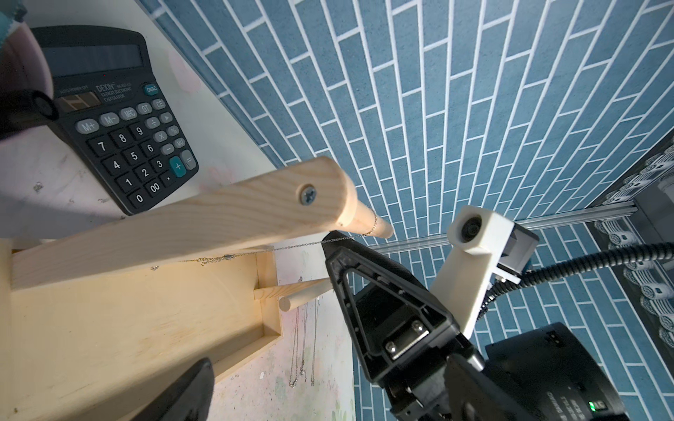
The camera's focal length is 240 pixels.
Prompt: With x forward, y right, z up as the camera axes, give the position of the black desk calculator relative to the gripper's fingertips in metres.
Response: [0.134, -0.205, 0.142]

